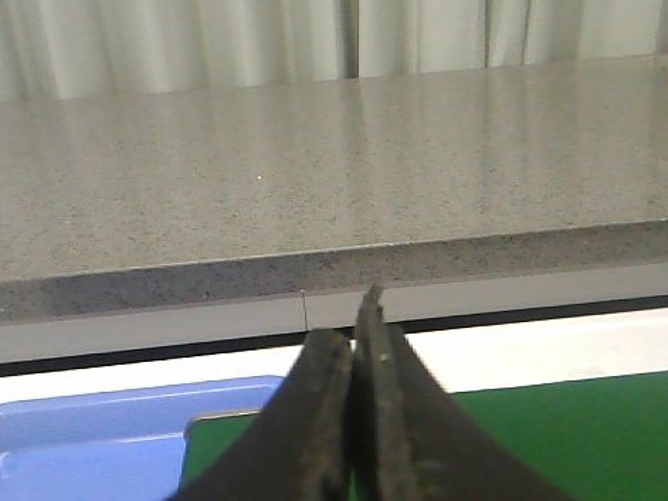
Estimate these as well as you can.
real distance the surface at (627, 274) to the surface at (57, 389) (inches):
20.2
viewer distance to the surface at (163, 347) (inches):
25.6
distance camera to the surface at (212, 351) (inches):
25.8
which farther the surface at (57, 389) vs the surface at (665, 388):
surface at (57, 389)
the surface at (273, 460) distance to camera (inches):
3.0
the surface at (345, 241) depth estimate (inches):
24.2
